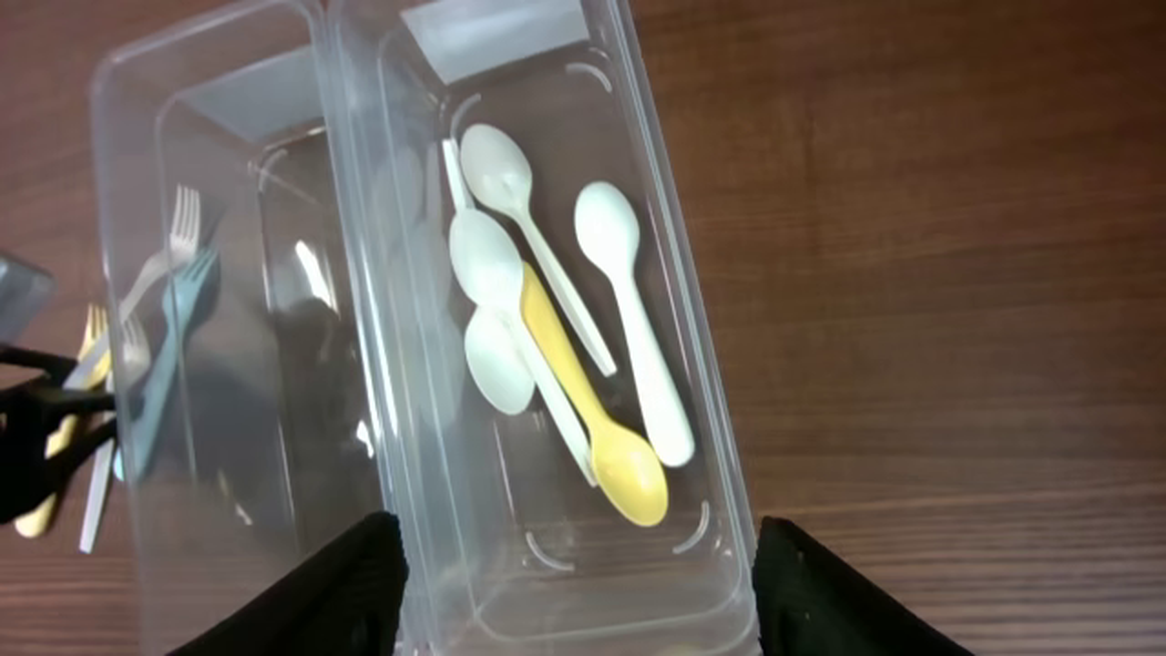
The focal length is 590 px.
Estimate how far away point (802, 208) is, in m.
0.32
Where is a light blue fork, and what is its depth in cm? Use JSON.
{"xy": [188, 283], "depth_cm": 38.5}
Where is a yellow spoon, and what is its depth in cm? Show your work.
Pixel: (625, 463)
Edges: (525, 265), (655, 524)
Size in the image = √((655 - 525)² + (524 - 265)²) = 290 px
True size ≈ 15.4 cm
Depth = focal length · true size / size in the image = 590 · 15.4 / 290 = 31.3 cm
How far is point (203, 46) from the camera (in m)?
0.37
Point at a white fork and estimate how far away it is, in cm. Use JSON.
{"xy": [188, 201], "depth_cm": 39.3}
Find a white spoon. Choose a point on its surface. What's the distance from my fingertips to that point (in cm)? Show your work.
Where the fingertips would meet: pixel (576, 543), depth ≈ 9.5 cm
White spoon: pixel (605, 221), depth ≈ 31.4 cm
Ahead = object depth - fingertip depth = 31.4 - 9.5 = 21.9 cm
Right of the fingertips ≈ 1.5 cm
Down from the fingertips ≈ -9.0 cm
Total distance = √(ahead² + right² + down²) = √(21.9² + 1.5² + (-9.0)²) = 23.7 cm
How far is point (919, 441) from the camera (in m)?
0.29
